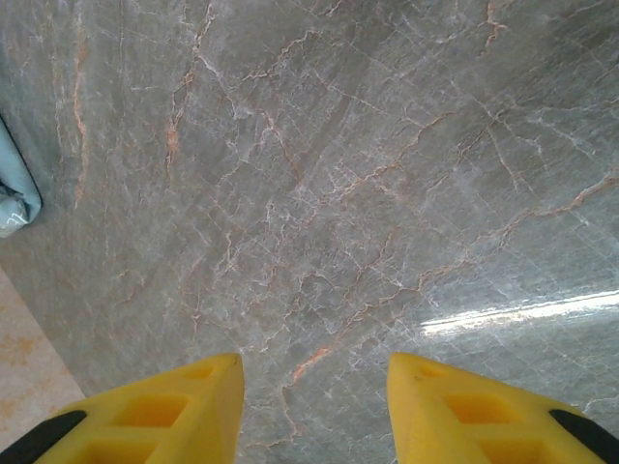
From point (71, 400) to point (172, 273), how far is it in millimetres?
490

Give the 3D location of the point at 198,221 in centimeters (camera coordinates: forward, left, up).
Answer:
(26.1, 7.9, 0.5)

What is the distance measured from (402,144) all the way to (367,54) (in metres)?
0.040

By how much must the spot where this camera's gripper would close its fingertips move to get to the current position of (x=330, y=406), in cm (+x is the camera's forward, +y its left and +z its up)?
(16.7, -1.1, -8.8)

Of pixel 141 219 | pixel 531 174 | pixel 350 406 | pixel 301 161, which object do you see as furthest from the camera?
pixel 141 219

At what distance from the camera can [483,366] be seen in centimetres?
18.2

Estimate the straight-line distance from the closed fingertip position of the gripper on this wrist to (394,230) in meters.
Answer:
0.101

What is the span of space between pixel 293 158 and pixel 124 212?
18.9 cm

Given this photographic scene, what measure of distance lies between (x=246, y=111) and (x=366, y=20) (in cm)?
7.9

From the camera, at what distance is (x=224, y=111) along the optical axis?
0.688 ft

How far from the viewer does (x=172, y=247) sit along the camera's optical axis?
293mm

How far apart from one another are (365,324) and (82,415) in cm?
16.7

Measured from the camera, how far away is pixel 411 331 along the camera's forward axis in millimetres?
197

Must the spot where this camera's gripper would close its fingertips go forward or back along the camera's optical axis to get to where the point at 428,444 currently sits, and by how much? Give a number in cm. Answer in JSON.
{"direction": "back", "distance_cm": 3.0}

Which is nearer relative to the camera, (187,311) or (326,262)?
(326,262)

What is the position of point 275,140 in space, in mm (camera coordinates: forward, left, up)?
(198, 20, 46)

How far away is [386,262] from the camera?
189 millimetres

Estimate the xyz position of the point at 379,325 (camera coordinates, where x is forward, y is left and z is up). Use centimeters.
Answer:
(20.8, -3.6, -5.3)

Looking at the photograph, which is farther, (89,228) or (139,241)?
(89,228)

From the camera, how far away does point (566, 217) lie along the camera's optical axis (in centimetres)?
13.8

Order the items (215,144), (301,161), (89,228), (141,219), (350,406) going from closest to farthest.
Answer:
1. (301,161)
2. (215,144)
3. (350,406)
4. (141,219)
5. (89,228)

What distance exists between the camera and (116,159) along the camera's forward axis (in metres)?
0.289

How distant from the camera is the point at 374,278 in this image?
197mm

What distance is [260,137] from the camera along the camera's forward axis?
0.203 meters

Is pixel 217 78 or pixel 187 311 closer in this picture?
pixel 217 78

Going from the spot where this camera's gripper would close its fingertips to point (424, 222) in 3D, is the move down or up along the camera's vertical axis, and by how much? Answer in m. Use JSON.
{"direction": "up", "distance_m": 0.038}

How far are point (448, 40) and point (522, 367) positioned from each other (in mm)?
144
